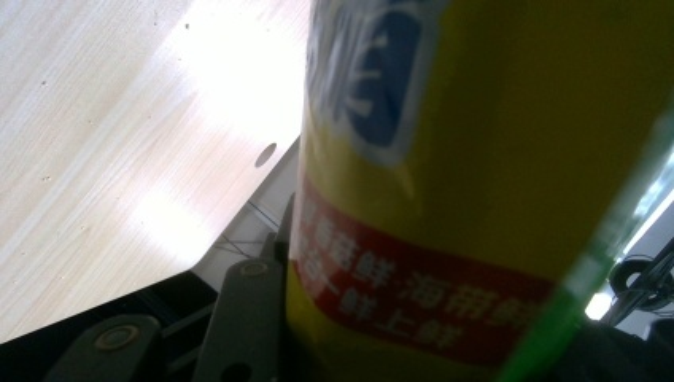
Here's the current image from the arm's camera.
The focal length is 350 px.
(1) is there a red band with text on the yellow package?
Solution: Yes, a red band with pale Chinese characters runs across its lower part.
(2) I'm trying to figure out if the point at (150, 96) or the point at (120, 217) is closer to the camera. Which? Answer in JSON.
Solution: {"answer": "point at (150, 96)"}
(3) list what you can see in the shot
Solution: yellow package, light wood tabletop, black gripper parts, tiled floor, dark cables
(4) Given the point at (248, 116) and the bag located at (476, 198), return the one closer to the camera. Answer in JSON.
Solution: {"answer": "bag located at (476, 198)"}
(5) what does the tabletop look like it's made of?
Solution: It looks like light wood or a wood-grain laminate.
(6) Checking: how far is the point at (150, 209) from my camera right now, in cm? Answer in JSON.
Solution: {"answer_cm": 32.3}
